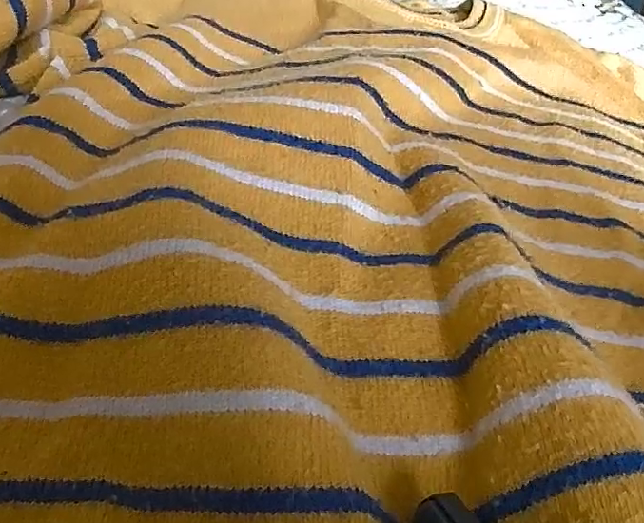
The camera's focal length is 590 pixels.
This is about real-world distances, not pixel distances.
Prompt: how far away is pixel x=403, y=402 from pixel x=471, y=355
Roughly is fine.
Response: That's roughly 22 millimetres.

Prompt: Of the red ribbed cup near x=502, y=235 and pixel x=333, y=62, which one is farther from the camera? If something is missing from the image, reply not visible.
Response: not visible

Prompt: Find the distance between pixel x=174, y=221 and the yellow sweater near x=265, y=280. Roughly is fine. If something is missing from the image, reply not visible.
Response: Somewhere around 29 millimetres.

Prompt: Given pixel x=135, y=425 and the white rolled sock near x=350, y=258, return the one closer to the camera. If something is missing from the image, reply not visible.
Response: not visible

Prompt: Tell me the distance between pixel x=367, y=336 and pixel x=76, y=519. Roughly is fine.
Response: 85 millimetres or so.

